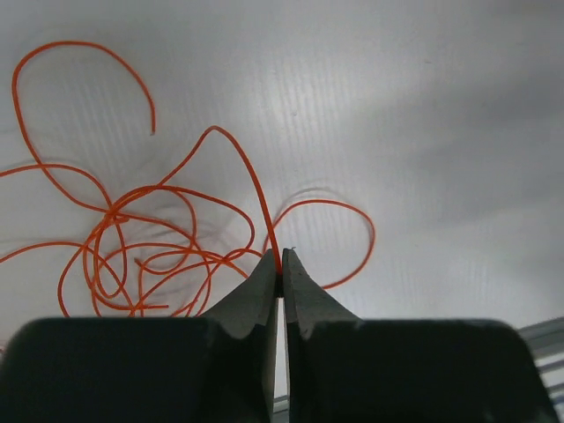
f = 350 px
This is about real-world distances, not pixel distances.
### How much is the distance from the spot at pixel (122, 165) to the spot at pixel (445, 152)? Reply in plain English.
Taking depth into account, the spot at pixel (122, 165) and the spot at pixel (445, 152) are 7.9 inches apart.

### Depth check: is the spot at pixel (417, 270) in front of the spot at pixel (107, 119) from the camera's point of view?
nope

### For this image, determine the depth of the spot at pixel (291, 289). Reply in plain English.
The distance between the lens and the spot at pixel (291, 289) is 3.8 inches.

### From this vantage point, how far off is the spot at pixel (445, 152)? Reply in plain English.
The spot at pixel (445, 152) has a depth from the camera of 8.7 inches.

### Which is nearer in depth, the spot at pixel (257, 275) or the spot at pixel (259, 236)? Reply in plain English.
For the spot at pixel (257, 275) versus the spot at pixel (259, 236), closer to the camera is the spot at pixel (257, 275).

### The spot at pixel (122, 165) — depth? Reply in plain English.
In camera coordinates, the spot at pixel (122, 165) has a depth of 7.8 inches.

